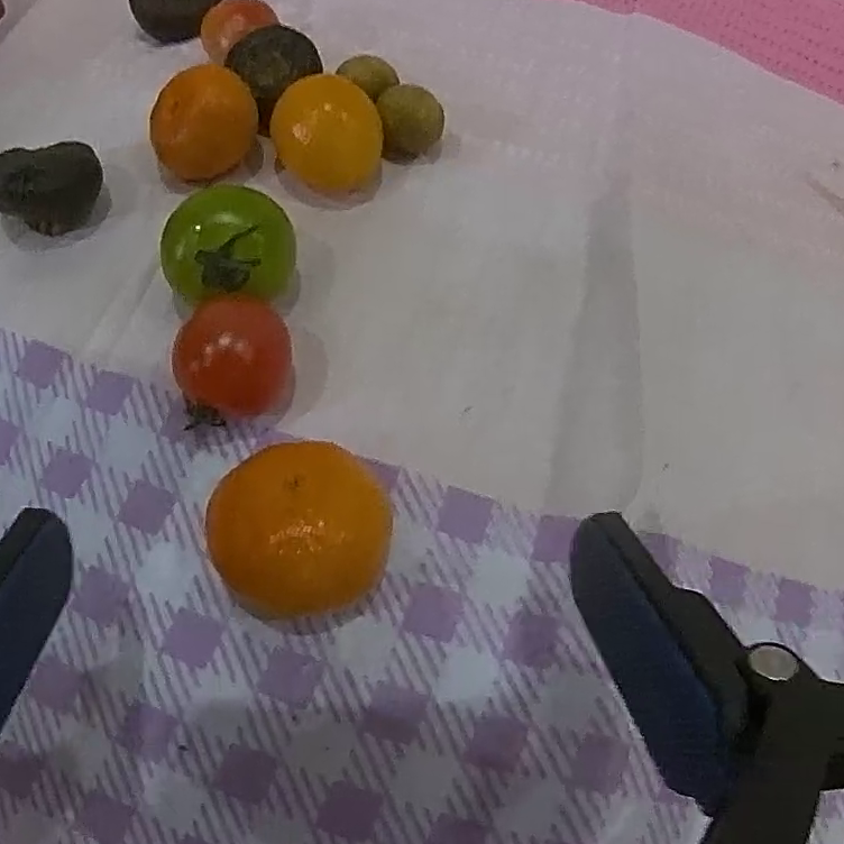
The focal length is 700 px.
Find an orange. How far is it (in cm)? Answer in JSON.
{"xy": [301, 520], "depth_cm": 13.8}
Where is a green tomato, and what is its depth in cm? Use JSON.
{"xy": [226, 241], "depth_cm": 17.9}
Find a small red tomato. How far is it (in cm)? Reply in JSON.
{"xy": [232, 352], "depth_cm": 16.7}
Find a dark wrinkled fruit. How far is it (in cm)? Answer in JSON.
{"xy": [51, 185], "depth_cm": 20.4}
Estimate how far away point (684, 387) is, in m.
0.18
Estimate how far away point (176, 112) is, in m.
0.21
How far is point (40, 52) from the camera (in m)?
0.29
